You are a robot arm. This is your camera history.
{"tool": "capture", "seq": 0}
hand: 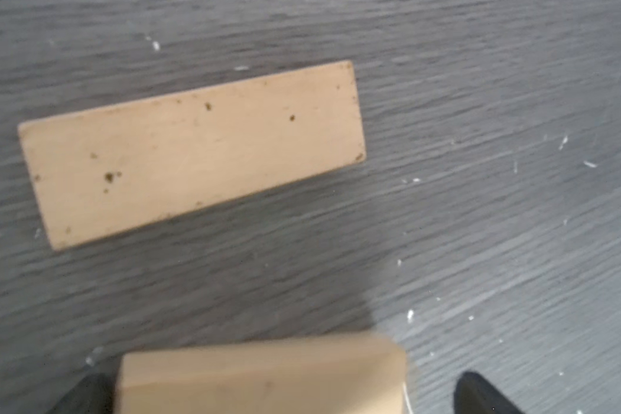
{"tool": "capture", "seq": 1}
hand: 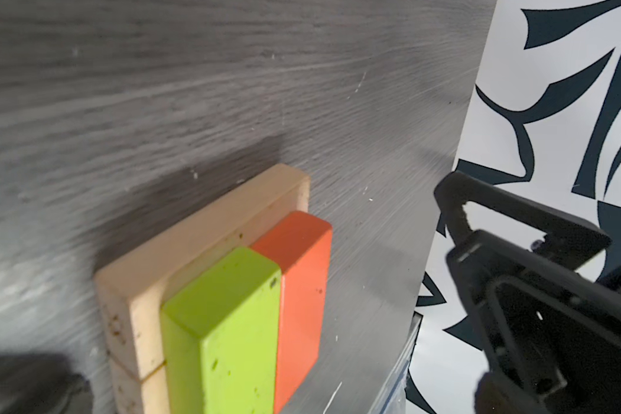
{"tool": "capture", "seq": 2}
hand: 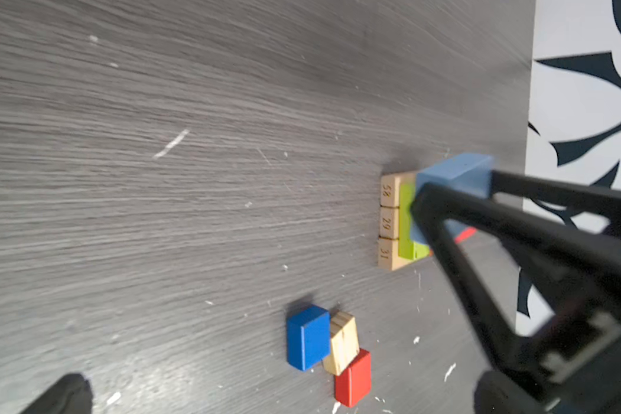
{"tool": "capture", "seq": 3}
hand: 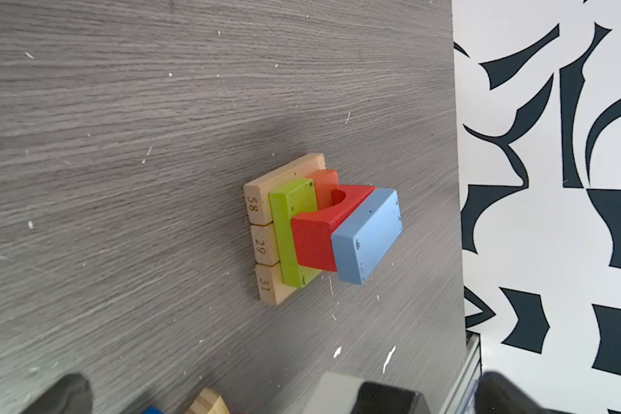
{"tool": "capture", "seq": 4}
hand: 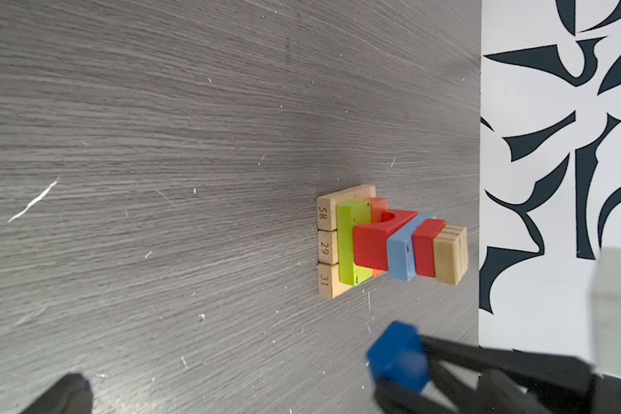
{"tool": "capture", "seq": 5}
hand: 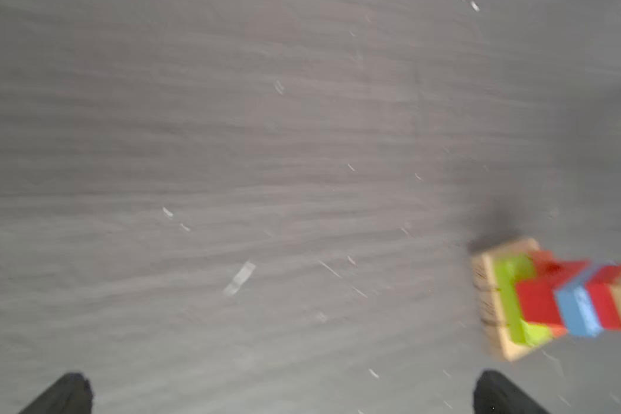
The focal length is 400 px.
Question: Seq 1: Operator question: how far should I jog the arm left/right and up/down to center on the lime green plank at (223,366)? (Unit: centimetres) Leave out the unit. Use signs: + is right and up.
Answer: -1.2, 0.4

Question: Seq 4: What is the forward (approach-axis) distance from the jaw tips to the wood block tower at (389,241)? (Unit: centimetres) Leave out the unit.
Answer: 16.7

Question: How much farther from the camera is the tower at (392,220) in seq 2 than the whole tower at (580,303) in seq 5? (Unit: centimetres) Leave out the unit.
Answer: 7.9

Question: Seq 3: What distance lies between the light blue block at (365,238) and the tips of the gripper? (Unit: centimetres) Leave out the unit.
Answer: 13.5

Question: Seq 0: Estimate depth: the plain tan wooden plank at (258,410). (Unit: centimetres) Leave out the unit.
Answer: 8.8

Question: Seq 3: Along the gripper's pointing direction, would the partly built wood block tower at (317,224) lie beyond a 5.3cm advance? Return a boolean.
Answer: True

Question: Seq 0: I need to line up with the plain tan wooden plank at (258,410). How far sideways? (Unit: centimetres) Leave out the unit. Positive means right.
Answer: -0.4

